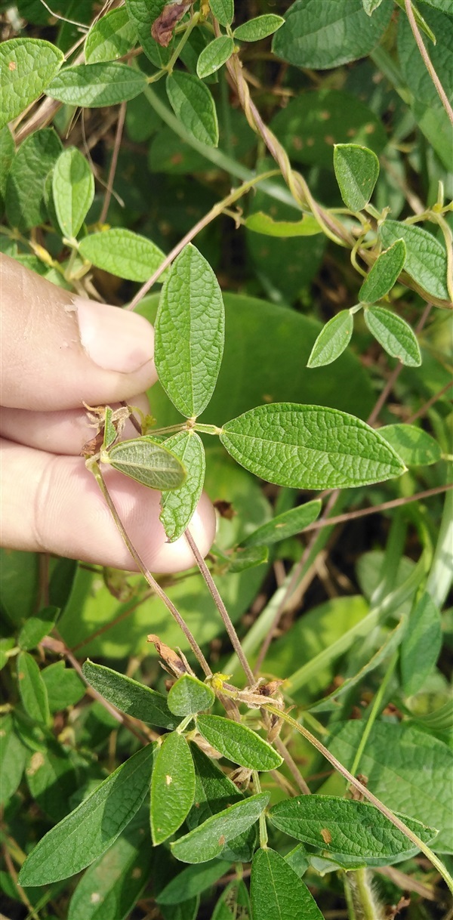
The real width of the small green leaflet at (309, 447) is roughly 1.6 cm.
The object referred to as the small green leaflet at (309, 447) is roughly 3.5 cm long.
